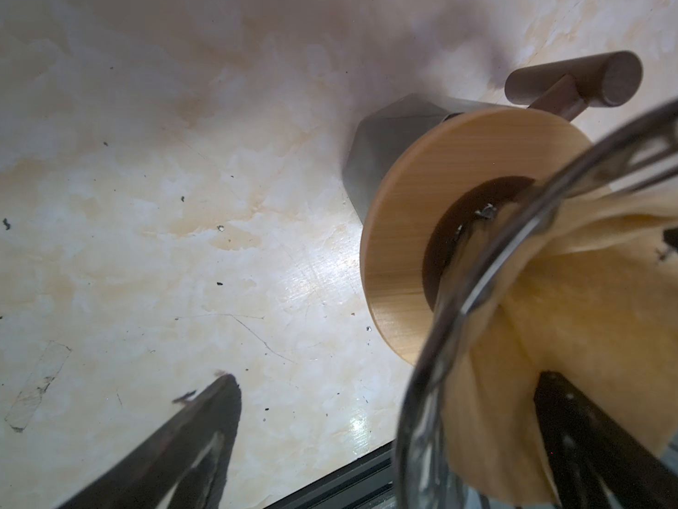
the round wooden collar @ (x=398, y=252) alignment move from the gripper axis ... right 0.5 cm; up 3.2 cm
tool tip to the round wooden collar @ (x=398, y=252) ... 4.2 cm
